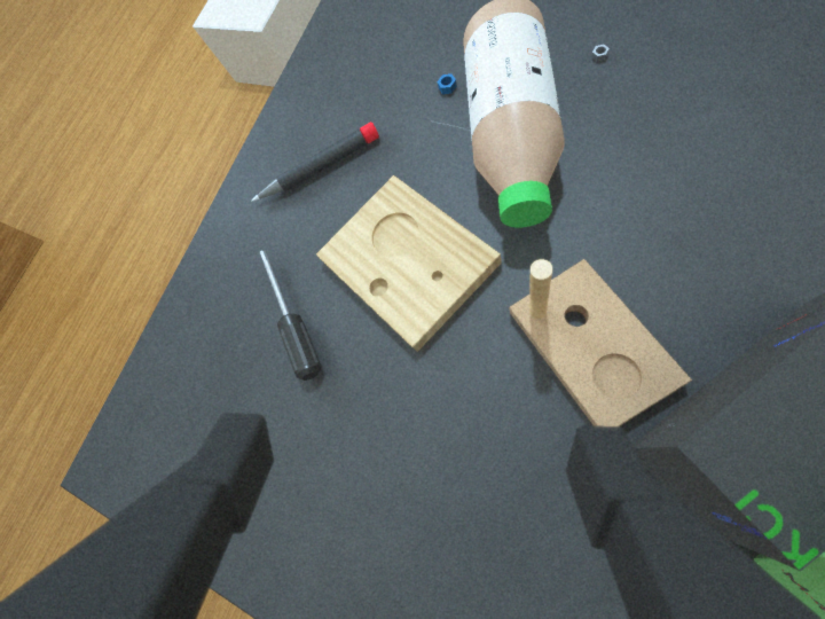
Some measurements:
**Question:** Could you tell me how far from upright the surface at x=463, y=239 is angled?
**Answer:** Around 90 degrees.

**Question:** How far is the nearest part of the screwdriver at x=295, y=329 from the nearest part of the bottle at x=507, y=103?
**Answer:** Around 0.146 metres.

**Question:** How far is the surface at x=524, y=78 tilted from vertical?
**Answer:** Around 74 degrees.

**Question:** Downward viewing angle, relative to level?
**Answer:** Around 66 degrees.

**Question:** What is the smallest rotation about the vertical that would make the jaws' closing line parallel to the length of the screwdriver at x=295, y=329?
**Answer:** Around 61 degrees.

